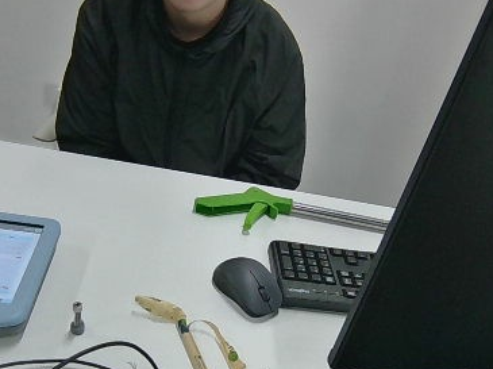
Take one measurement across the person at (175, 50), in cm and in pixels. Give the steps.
Actual size ≈ 40.9 cm
Opposite edges: (74, 34), (302, 72)
Size in pixels = √((302 − 74)² + (72 − 34)²) = 231 px
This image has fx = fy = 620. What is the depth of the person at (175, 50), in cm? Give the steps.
Distance from the camera = focal length × actual size ÷ size in pixels = 620 × 40.9 ÷ 231 = 109.8 cm
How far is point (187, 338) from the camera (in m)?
0.733
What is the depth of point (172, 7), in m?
1.012
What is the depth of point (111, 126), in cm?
113.9
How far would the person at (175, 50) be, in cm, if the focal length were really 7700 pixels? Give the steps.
Distance from the camera = focal length × actual size ÷ size in pixels = 7700 × 40.9 ÷ 231 = 1363.3 cm
